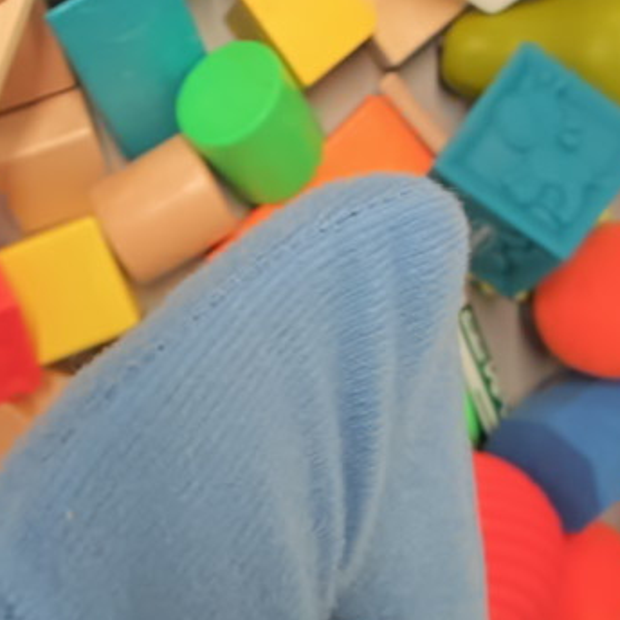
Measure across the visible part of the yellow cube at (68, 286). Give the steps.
Actual span ≈ 4.6 cm
Opposite edges: (45, 232), (93, 344)
Span in pixels = √((93 - 45)² + (344 - 232)²) = 122 px
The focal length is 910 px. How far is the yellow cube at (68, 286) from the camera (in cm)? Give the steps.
Depth = focal length · actual span / span in pixels = 910 · 4.6 / 122 = 34.3 cm
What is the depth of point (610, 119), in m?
0.305
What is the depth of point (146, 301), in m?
0.384
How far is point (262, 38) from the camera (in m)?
0.341
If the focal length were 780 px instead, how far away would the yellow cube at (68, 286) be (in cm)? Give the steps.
Depth = focal length · actual span / span in pixels = 780 · 4.6 / 122 = 29.4 cm
